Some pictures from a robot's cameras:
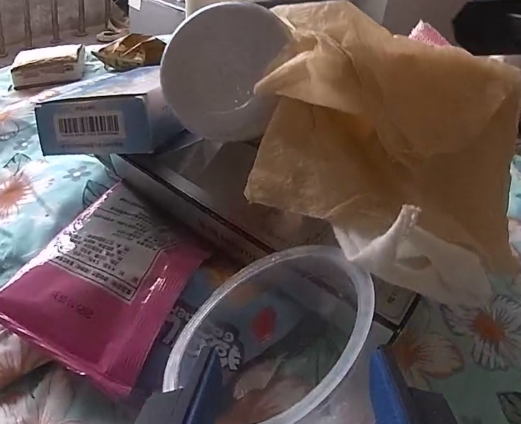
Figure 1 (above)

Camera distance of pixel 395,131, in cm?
17.5 centimeters
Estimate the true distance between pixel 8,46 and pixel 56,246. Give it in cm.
225.1 centimeters
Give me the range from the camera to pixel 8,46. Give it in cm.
188.4 centimeters
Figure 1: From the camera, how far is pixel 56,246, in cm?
20.5 centimeters
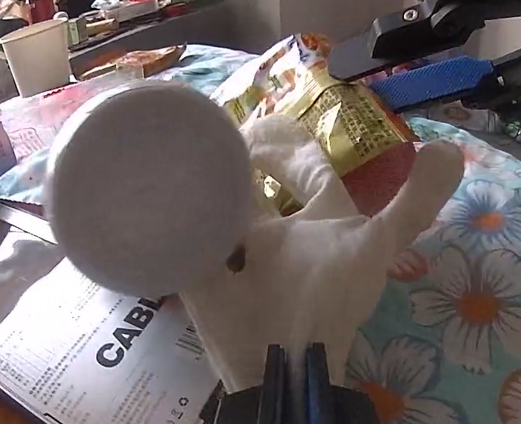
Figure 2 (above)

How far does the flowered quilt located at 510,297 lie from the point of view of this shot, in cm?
17.3 centimeters
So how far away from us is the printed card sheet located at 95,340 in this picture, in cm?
13.7 centimeters
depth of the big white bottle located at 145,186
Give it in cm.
10.7 centimeters
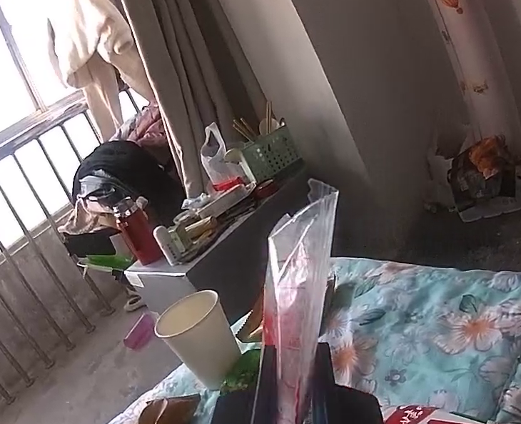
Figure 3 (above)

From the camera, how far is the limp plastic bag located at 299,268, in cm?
12.7 centimeters
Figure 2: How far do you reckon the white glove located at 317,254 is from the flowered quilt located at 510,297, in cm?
10.5 centimeters
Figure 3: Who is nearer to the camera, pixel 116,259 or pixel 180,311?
Pixel 180,311
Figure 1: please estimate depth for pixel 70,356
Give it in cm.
17.0 centimeters
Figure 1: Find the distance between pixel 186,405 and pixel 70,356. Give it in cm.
10.6 centimeters
